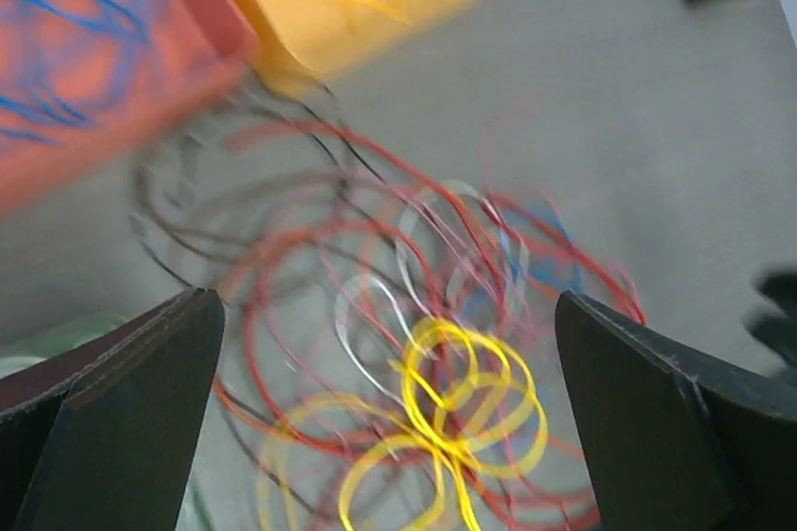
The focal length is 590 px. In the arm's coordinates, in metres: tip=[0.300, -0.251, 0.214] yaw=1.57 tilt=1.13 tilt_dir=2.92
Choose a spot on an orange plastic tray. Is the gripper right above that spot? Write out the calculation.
Orange plastic tray: pixel (202, 40)
Where the gripper would land: (244, 330)
Error right in the picture ≈ -0.034 m
Error up in the picture ≈ 0.163 m
Picture right, in the arm's axes = (cos(yaw), sin(yaw)) = (cos(1.57), sin(1.57)) = (0.001, 1.000)
Picture up, in the arm's axes = (-sin(yaw), cos(yaw)) = (-1.000, 0.001)
Move = error right × picture right + error up × picture up = -0.034 × (0.001, 1.000) + 0.163 × (-1.000, 0.001) = (-0.163, -0.034) m
Target = tip + move = (0.300, -0.251) + (-0.163, -0.034) = (0.137, -0.285) m
Length of the move = √((-0.163)² + (-0.034)²) = 0.167 m
Lined up (within 0.02 m)? 0.167 ≥ 0.02, so no
